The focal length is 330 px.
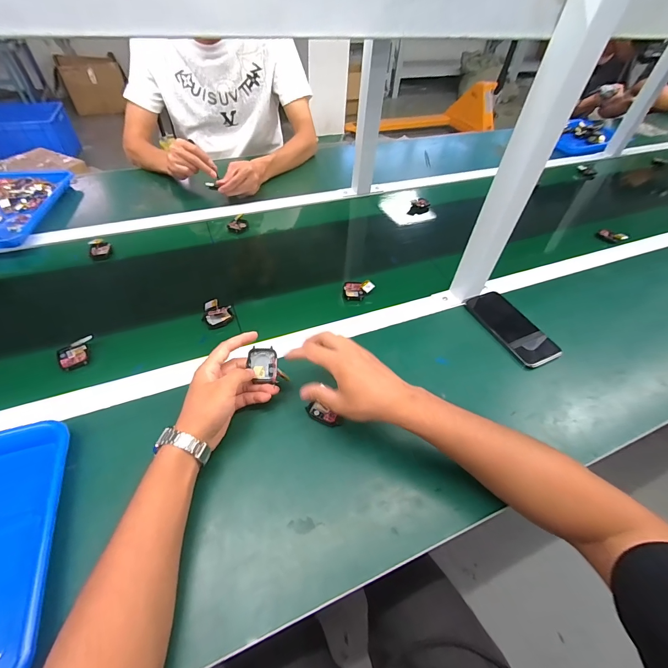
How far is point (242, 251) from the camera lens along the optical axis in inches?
48.01

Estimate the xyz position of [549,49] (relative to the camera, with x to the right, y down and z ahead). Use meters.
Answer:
(0.235, -0.309, 0.361)

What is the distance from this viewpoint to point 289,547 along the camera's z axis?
34.4 cm

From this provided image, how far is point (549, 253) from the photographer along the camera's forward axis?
1.287 m

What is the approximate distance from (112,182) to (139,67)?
11.69 inches

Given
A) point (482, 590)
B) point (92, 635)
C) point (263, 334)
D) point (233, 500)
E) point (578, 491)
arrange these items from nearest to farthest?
point (92, 635), point (578, 491), point (233, 500), point (482, 590), point (263, 334)

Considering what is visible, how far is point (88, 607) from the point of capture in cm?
25.4

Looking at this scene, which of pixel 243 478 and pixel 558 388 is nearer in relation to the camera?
pixel 243 478

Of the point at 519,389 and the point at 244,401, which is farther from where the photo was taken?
the point at 519,389

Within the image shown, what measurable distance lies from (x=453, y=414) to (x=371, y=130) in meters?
0.669

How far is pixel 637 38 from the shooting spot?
114.0 cm

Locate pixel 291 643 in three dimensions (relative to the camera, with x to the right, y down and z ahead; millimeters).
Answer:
(-70, 512, 548)

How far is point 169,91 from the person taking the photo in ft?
2.818

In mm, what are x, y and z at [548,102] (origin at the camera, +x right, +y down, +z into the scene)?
(245, -265, 378)

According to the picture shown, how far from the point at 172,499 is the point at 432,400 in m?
0.279

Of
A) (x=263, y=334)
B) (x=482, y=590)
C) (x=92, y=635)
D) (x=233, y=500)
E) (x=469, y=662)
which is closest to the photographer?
(x=92, y=635)

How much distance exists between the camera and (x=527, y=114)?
401mm

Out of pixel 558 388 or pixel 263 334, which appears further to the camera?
pixel 263 334

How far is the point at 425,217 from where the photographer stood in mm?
816

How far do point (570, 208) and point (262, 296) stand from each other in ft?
3.719

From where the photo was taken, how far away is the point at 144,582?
0.270 metres

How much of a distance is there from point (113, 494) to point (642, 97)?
1.529m

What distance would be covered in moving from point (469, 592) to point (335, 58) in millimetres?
2683
